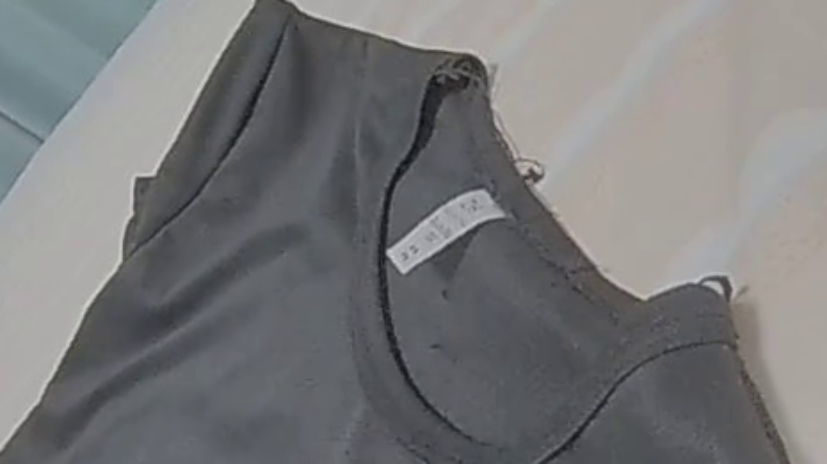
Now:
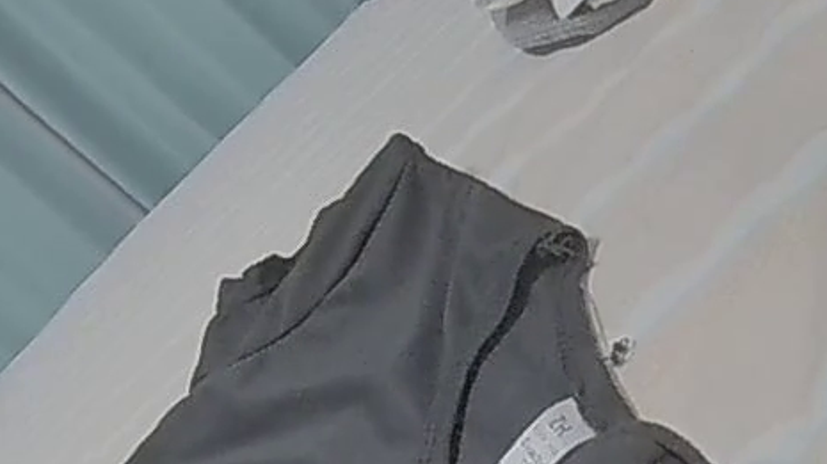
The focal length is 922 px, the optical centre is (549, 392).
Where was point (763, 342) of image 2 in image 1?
[684, 154]
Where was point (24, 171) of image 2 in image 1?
out of view
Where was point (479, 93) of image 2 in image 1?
out of view
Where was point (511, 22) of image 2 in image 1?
out of view
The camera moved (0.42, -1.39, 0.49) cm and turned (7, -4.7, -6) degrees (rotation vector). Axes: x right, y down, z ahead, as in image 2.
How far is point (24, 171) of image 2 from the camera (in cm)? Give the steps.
Same point in image 1: out of view, so can't triangulate
Depth ~ 170.4 cm
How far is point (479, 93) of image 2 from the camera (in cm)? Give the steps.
Same point in image 1: out of view, so can't triangulate
Depth ~ 49.3 cm
